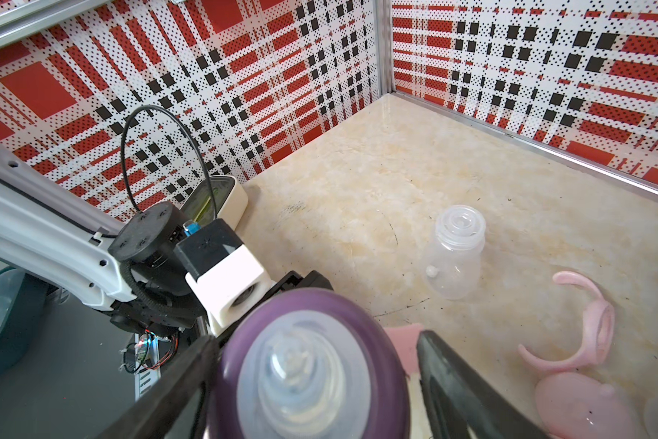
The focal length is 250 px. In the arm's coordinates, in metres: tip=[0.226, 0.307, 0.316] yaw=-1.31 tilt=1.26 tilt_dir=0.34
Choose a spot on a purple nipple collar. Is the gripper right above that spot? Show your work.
Purple nipple collar: at (376, 340)
Going straight down, the gripper lands: below the image
Gap right in the image ≈ 0.024 m
Gap up in the image ≈ 0.000 m
Image right, in the arm's axes = (cos(yaw), sin(yaw)) = (cos(-1.31), sin(-1.31)) = (0.258, -0.966)
Image up, in the arm's axes = (-sin(yaw), cos(yaw)) = (0.966, 0.258)
Move = gap right × image right + gap up × image up = 0.024 × (0.258, -0.966) + 0.000 × (0.966, 0.258) = (0.006, -0.023) m
New position = tip + move = (0.226, 0.307) + (0.006, -0.023) = (0.232, 0.284) m
Length of the move = √(0.006² + (-0.023)²) = 0.024 m
Lined up (within 0.02 m)? 0.024 ≥ 0.02, so no
